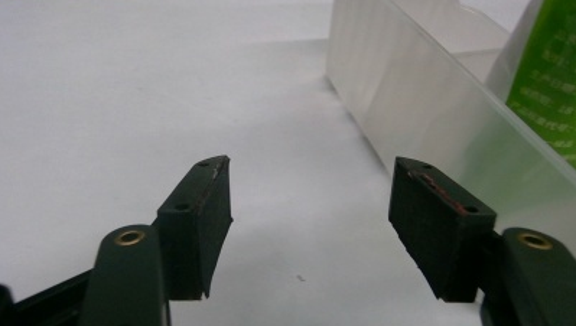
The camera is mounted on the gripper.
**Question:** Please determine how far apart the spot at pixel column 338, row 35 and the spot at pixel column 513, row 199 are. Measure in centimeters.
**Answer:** 16.1

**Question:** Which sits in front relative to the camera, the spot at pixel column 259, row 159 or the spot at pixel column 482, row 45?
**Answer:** spot at pixel column 259, row 159

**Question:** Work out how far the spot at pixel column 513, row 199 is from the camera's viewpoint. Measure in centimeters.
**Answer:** 12.5

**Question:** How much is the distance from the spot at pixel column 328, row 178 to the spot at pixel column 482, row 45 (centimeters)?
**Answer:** 17.7

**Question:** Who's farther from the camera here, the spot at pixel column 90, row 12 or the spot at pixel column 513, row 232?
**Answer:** spot at pixel column 90, row 12

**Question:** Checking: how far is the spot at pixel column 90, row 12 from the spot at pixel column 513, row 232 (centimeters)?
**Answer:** 37.5

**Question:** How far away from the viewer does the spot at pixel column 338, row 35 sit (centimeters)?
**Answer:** 23.1

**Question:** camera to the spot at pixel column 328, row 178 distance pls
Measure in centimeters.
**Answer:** 20.6

